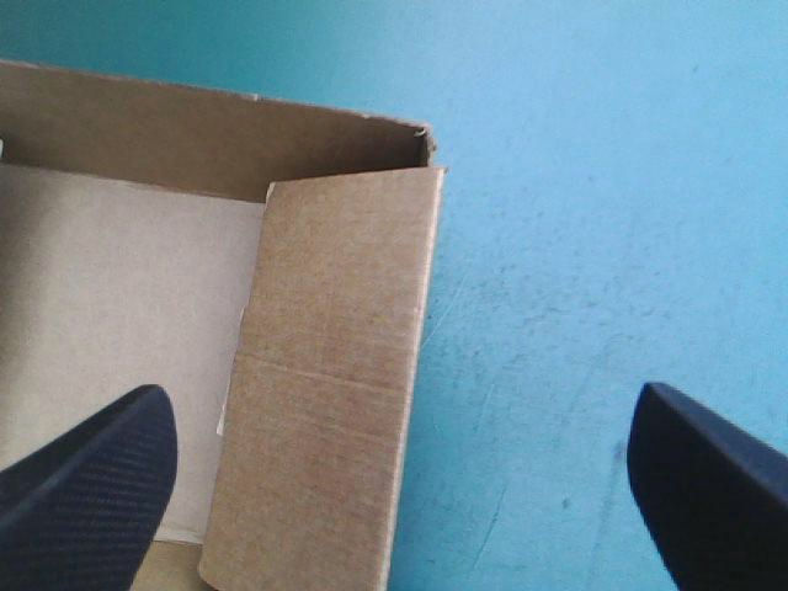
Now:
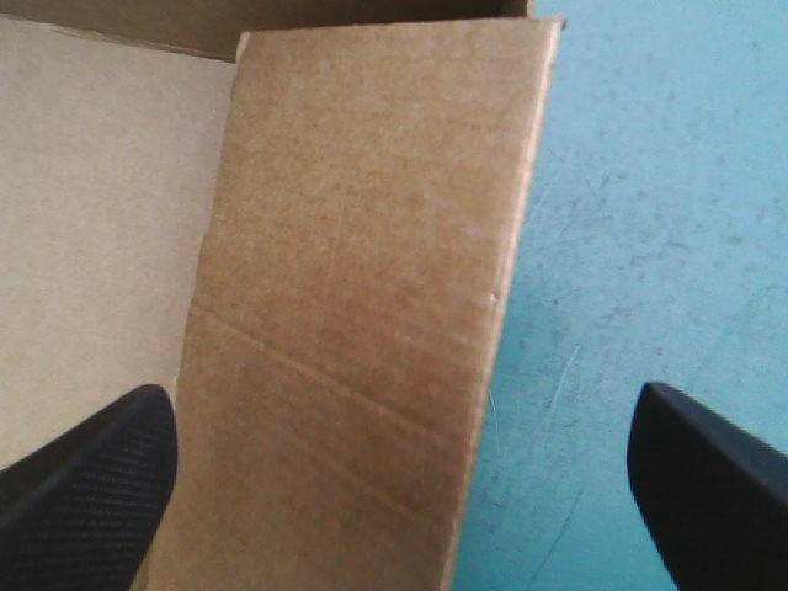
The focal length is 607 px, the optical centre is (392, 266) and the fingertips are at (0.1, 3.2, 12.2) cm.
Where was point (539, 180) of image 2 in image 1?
[459, 270]
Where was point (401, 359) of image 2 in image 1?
[369, 353]
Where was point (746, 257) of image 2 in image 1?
[600, 316]
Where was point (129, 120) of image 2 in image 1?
[178, 242]
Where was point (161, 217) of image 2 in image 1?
[199, 308]
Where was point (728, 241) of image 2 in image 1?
[586, 306]
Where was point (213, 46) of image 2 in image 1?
[239, 192]
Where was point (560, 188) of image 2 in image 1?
[474, 275]
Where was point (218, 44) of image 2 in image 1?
[243, 191]
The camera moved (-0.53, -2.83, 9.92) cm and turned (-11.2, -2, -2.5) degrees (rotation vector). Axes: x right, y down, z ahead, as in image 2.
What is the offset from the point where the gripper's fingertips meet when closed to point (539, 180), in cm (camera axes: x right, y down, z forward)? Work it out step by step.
In image 1: (459, 270)
Lens distortion: small
With the camera's turn undone = (459, 270) rotated by (11.2, 2, 2.5) degrees = (484, 153)
Shift in x = 484 − 539 = -55 px
Pixels from centre = 484 − 392 = 92 px
Depth = (focal length × move right − pixels from centre × move ahead) ÷ shift = (607 × (-0.53) − 92 × 9.92) ÷ (-55) = (-321.71 − 912.64) ÷ (-55) = -1234.35 ÷ (-55) = 22.4 cm
Right of the camera = (x − centre x) × depth ÷ focal length = (539 − 392) × 22.4 ÷ 607 = 5.4 cm
Down from the camera = (y − centre y) × depth ÷ focal length = (180 − 266) × 22.4 ÷ 607 = -3.2 cm
Offset = (right, down, depth) − fingertips = (5.4, -3.2, 22.4) − (0.1, 3.2, 12.2) = (5.3, -6.4, 10.2) cm
Would closing now pinch that exact spot? no
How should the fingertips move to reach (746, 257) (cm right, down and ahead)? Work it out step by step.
In image 1: (600, 316)
Lens distortion: small
With the camera's turn undone = (600, 316) rotated by (11.2, 2, 2.5) degrees = (625, 207)
Shift in x = 625 − 746 = -121 px
Pixels from centre = 625 − 392 = 233 px
Depth = (focal length × move right − pixels from centre × move ahead) ÷ shift = (607 × (-0.53) − 233 × 9.92) ÷ (-121) = (-321.71 − 2311.36) ÷ (-121) = -2633.07 ÷ (-121) = 21.8 cm
Right of the camera ≈ 12.6 cm
Down from the camera ≈ -0.3 cm
Offset = (right, down, depth) − fingertips = (12.6, -0.3, 21.8) − (0.1, 3.2, 12.2) = (12.5, -3.5, 9.6) cm
Would closing now pinch that exact spot? no
